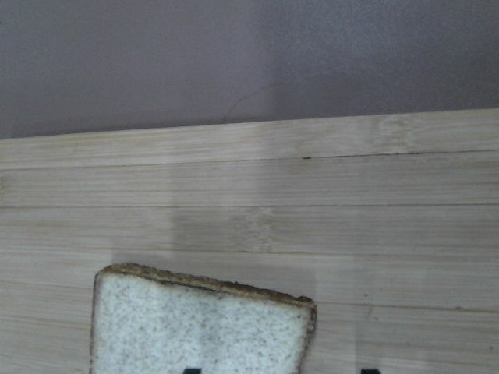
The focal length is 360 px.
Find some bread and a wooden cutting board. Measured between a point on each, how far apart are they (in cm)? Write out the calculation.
Bread: at (161, 321), depth ≈ 16.9 cm
Wooden cutting board: at (366, 216), depth ≈ 16.3 cm
Offset in the image plane ≈ 10.6 cm
Depth offset = 16.9 - 16.3 = 0.6 cm
Straight-line distance = √(offset in the image plane² + depth offset²) = √(10.6² + 0.6²) = 10.6 cm
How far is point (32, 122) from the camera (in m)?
0.231
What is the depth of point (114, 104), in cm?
21.6
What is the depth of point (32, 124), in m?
0.231
